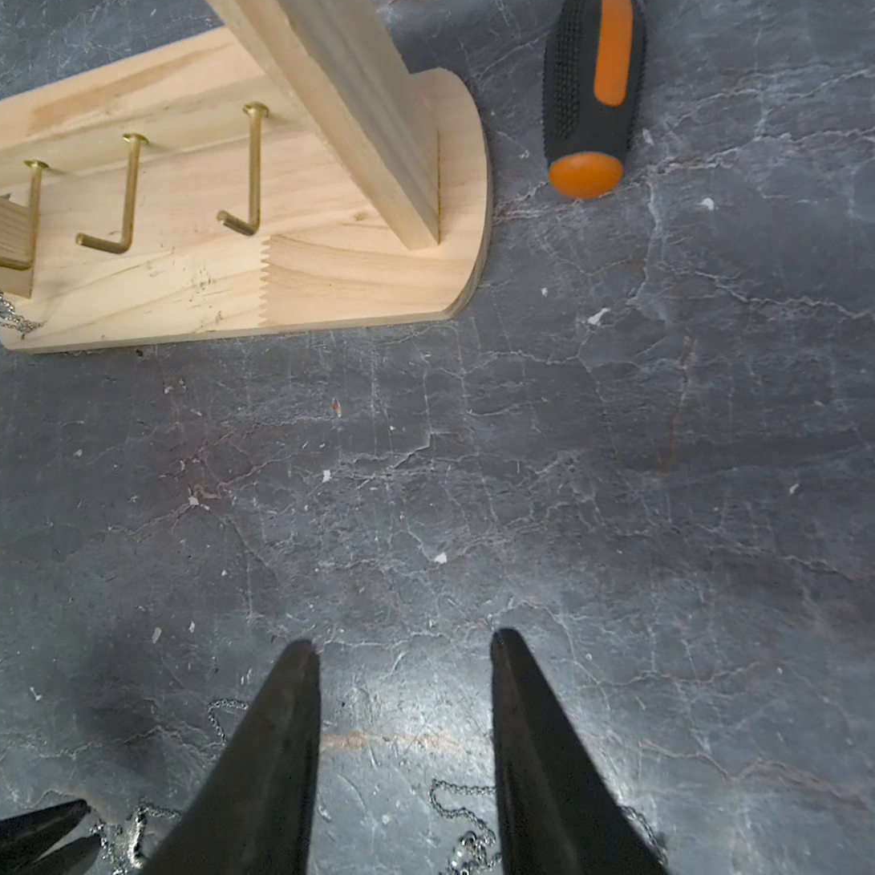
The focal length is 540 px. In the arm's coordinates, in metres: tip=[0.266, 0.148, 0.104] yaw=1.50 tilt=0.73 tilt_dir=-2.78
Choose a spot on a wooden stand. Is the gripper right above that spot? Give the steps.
Wooden stand: at (367, 248)
Spot straight below the gripper: (501, 592)
Error right in the image ≈ -0.046 m
Error up in the image ≈ 0.116 m
Image right, in the arm's axes = (cos(yaw), sin(yaw)) = (cos(1.50), sin(1.50)) = (0.071, 0.997)
Image up, in the arm's axes = (-sin(yaw), cos(yaw)) = (-0.997, 0.071)
Move = error right × image right + error up × image up = -0.046 × (0.071, 0.997) + 0.116 × (-0.997, 0.071) = (-0.119, -0.038) m
Target = tip + move = (0.266, 0.148) + (-0.119, -0.038) = (0.147, 0.110) m
Distance to move = √((-0.119)² + (-0.038)²) = 0.125 m
Lined up (within 0.02 m)? 0.125 ≥ 0.02, so no
